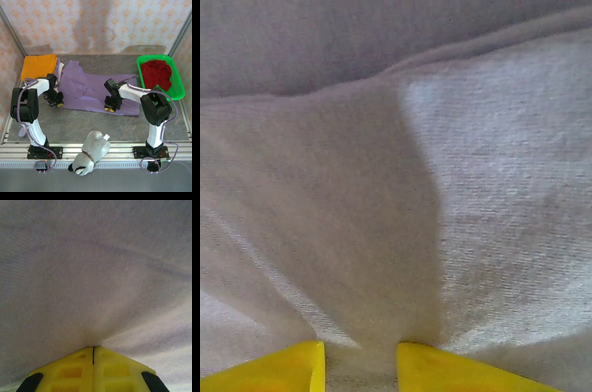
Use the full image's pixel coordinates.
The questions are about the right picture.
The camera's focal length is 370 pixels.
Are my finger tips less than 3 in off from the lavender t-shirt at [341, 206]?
Yes.
